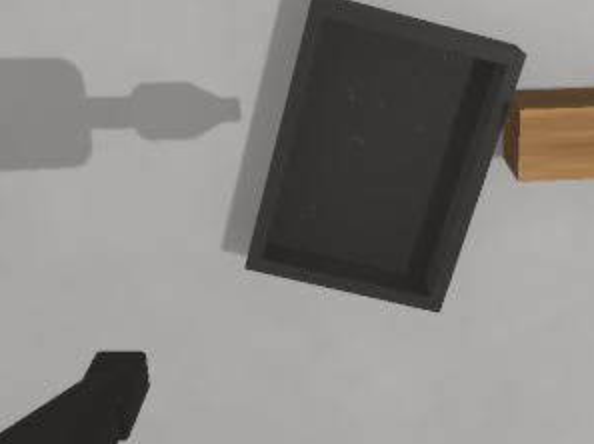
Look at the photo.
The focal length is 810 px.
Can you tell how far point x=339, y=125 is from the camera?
346 millimetres
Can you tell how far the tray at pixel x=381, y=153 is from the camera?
351 millimetres
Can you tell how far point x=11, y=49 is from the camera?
343 millimetres
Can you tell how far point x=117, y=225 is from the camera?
372 millimetres
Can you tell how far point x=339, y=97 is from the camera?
342 millimetres
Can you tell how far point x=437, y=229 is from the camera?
364 millimetres
